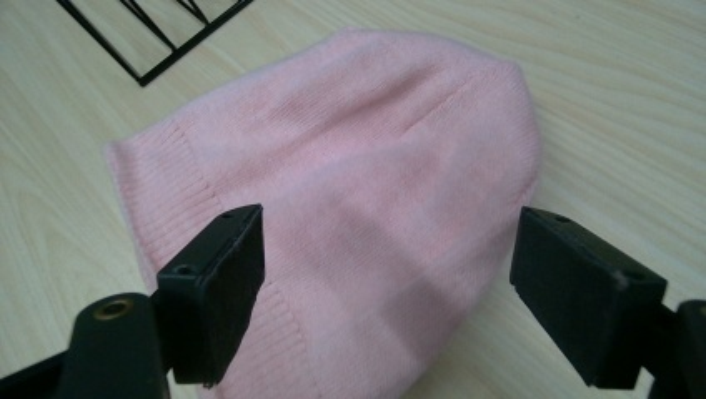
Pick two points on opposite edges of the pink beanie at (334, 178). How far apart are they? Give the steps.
Real size ≈ 16.2 cm
Opposite edges: (280, 61), (422, 369)
Apparent size = √((422 - 280)² + (369 - 61)²) = 339 px
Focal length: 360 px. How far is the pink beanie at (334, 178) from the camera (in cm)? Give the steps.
Distance from the camera = focal length · real size / apparent size = 360 · 16.2 / 339 = 17.2 cm
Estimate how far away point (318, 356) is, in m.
0.149
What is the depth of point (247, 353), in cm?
16.0
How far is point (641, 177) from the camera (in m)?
0.181
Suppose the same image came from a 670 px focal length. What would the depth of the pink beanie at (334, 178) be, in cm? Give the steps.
Distance from the camera = focal length · real size / apparent size = 670 · 16.2 / 339 = 32.0 cm
